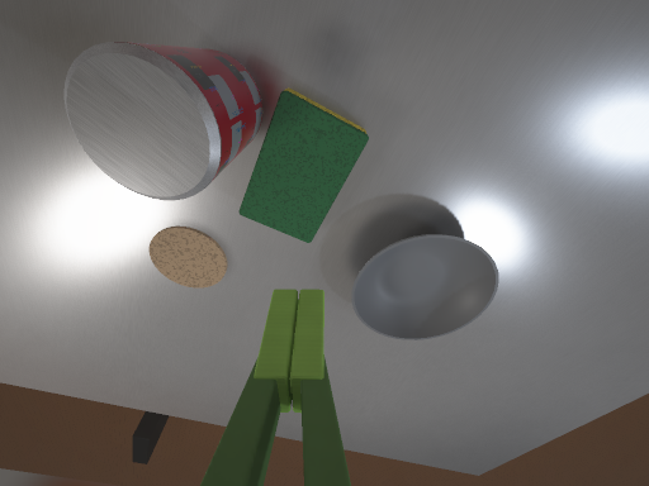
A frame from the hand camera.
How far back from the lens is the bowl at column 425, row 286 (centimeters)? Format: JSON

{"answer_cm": 32.6}

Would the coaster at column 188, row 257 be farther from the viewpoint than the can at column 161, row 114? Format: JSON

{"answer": true}

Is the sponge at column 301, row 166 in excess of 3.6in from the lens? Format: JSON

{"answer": true}

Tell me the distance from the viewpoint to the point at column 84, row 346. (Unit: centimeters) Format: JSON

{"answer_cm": 41.4}

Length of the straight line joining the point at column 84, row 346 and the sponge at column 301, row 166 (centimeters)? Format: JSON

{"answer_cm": 44.8}

